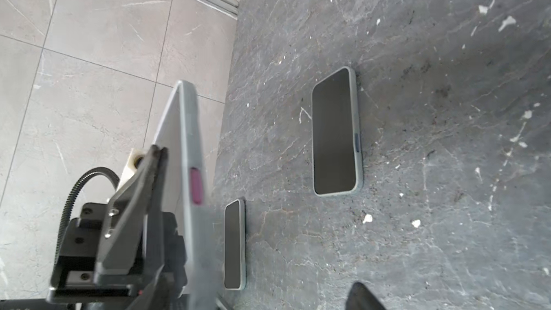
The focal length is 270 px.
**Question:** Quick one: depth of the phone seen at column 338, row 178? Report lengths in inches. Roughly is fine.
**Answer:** 13 in.

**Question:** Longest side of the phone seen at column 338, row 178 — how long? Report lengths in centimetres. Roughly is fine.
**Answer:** 15 cm.

